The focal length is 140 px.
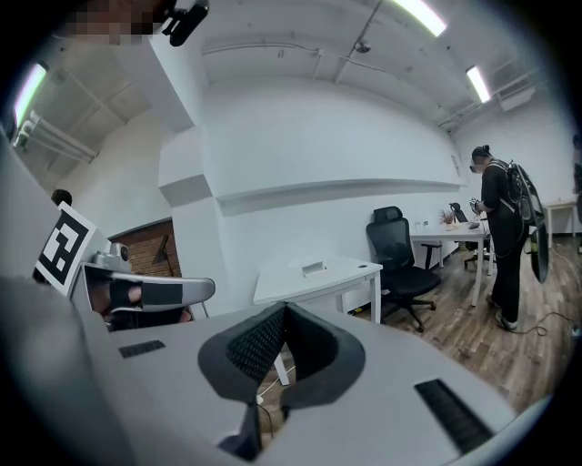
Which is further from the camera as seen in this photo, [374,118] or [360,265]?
[374,118]

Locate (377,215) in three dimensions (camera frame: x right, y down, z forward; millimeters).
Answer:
(945, -195, 1331)

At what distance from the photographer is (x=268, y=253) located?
124.3cm

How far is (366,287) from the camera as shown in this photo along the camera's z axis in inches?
53.73

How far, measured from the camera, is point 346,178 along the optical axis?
1.216 meters

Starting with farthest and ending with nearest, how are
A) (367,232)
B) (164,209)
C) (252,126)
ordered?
(367,232) → (252,126) → (164,209)

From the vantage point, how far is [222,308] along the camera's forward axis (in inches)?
38.32

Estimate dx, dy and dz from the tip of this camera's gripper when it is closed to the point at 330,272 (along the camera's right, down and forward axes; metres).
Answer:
(0.271, 0.204, 0.755)

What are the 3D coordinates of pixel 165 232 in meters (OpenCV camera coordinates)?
(-1.169, -0.008, 1.022)

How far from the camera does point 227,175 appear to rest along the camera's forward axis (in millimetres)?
1061

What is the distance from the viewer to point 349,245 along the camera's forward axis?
1353 mm

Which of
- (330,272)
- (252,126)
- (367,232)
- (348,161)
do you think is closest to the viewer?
(330,272)

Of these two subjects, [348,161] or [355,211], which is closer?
[348,161]

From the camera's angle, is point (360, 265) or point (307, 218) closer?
point (360, 265)

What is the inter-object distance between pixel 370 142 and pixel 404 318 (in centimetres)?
198.3

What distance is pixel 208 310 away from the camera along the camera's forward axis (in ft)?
3.127

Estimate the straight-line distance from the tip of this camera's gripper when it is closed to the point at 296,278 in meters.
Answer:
0.815

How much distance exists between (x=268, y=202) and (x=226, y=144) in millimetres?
676

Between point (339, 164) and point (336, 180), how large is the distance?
0.179m

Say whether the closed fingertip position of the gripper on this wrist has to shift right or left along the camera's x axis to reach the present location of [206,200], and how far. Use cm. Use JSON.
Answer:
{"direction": "left", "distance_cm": 66.9}

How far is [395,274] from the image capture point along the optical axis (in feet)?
3.765

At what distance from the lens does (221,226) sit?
3.564ft

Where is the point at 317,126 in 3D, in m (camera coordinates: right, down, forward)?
(0.287, -1.117, 1.204)

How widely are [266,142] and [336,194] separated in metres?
0.847

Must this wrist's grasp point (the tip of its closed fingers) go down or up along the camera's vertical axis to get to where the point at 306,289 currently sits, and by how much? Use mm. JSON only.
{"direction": "down", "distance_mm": 238}

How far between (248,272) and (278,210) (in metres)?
0.639

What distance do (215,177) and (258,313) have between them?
4.108ft
